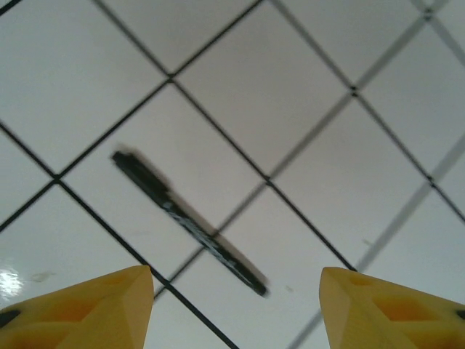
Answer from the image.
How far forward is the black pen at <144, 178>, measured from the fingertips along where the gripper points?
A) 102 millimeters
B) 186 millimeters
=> A) 102 millimeters
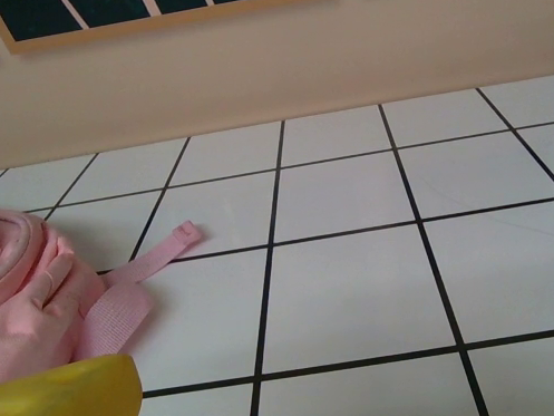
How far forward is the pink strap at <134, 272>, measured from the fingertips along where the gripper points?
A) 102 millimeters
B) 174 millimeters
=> B) 174 millimeters
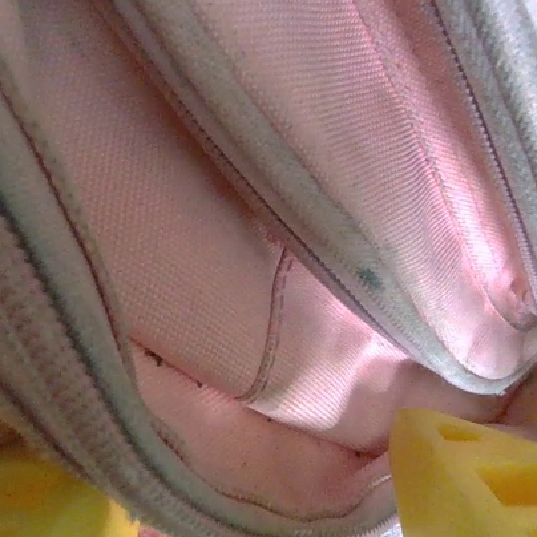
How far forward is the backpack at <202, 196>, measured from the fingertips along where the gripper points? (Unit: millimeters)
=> 12 millimeters
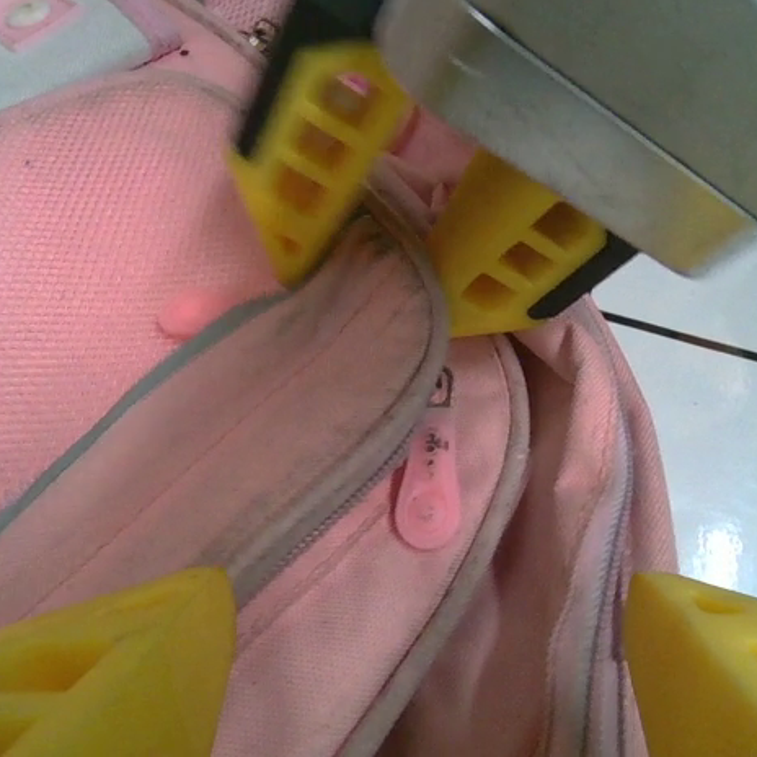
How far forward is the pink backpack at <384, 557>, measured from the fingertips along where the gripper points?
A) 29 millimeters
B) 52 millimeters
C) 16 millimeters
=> A) 29 millimeters
